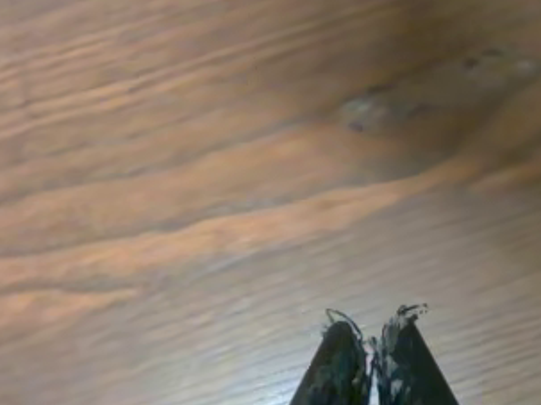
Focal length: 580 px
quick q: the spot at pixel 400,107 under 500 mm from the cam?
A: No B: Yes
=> B: Yes
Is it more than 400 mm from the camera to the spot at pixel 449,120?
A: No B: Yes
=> A: No
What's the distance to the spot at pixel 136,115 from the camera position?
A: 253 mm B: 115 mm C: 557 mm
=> A: 253 mm
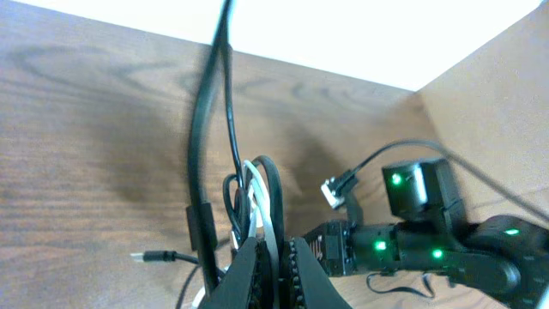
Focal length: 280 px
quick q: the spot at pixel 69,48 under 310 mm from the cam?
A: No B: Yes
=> A: No
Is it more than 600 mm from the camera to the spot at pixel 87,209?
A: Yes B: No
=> B: No
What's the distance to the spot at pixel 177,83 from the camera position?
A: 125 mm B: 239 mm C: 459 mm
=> C: 459 mm
